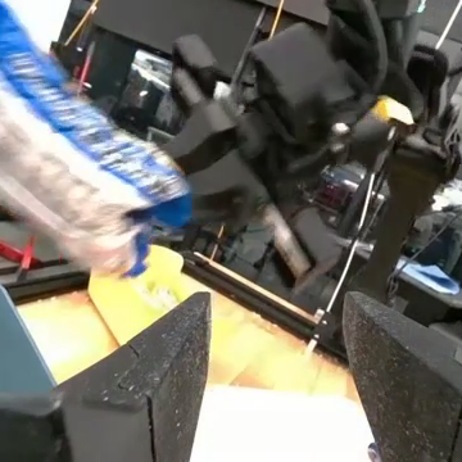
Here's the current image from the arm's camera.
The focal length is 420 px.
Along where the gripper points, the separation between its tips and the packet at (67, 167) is 10 cm.
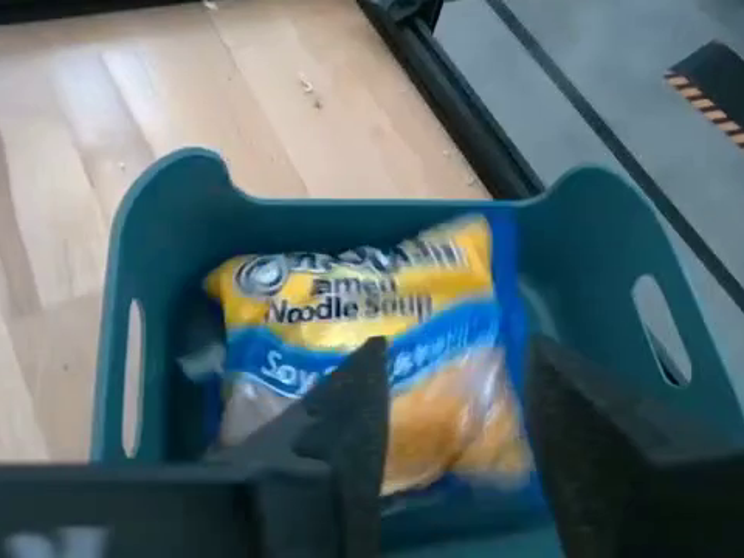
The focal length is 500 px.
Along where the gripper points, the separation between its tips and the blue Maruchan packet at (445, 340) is 9 cm.
